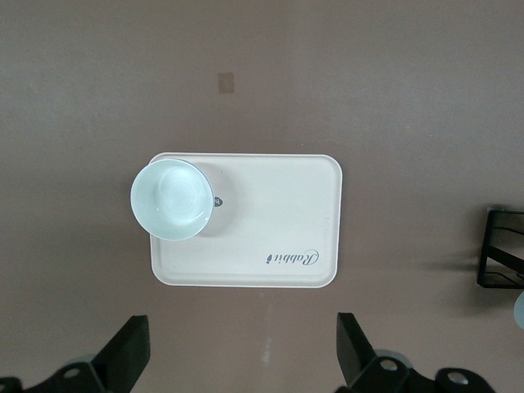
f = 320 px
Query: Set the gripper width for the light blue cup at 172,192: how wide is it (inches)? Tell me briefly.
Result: A gripper closing on the light blue cup at 172,192 needs an opening of about 4.6in.
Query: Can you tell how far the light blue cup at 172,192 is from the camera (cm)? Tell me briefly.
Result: The depth of the light blue cup at 172,192 is 49.8cm.
